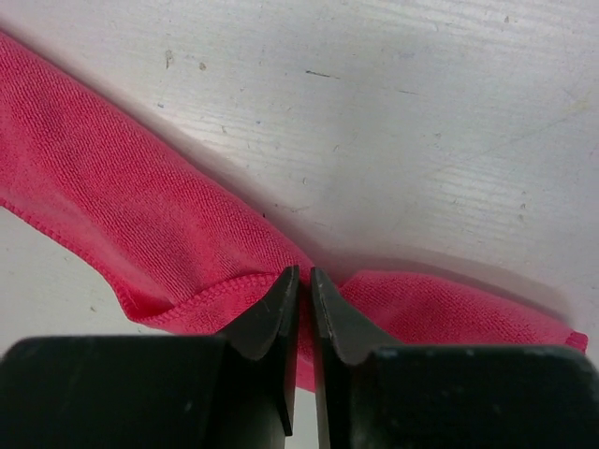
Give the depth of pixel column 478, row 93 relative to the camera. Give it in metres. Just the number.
0.131
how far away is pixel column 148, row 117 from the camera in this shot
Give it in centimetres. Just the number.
16.3
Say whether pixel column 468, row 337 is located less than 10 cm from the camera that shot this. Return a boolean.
False
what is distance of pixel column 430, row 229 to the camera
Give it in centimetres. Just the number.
15.7
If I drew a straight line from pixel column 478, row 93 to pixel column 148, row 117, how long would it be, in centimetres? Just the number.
13.6
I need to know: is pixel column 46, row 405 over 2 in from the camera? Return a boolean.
False
